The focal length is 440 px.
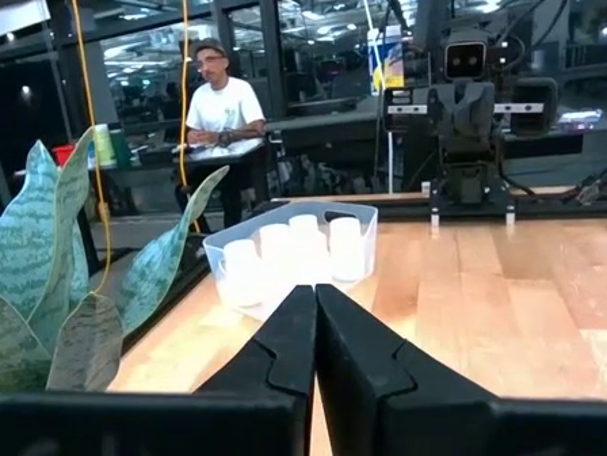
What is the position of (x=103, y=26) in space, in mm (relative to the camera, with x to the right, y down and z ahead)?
(-1632, -1644, 3411)

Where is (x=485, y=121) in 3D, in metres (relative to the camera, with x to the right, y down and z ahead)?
(0.220, -0.129, 0.556)

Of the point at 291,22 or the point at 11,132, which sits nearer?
the point at 291,22

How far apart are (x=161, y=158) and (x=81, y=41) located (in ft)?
6.37

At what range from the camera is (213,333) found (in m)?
0.47

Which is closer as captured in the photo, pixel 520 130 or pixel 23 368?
pixel 23 368

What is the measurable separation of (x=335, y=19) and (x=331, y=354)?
320.3 cm

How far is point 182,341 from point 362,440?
427 mm

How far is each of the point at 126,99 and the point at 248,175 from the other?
174.0 cm

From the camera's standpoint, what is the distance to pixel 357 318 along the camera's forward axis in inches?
3.33

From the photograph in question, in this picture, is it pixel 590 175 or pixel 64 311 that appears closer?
pixel 64 311

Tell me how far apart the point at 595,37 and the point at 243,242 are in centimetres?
317.8

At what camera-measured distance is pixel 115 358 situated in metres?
0.20

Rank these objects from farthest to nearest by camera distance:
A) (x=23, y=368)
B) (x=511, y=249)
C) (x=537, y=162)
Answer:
(x=537, y=162) > (x=511, y=249) > (x=23, y=368)

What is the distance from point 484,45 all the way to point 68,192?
21.27 inches

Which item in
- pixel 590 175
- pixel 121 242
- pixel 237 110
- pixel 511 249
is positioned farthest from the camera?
pixel 121 242

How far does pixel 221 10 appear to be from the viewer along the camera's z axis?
301.9cm

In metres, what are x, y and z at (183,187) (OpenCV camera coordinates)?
(-0.610, -0.202, 2.172)

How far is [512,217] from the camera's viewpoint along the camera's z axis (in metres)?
0.68

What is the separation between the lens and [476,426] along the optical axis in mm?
38

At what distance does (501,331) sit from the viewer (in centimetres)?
42.4

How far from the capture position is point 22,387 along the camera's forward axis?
17.2 cm

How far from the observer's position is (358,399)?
0.07m
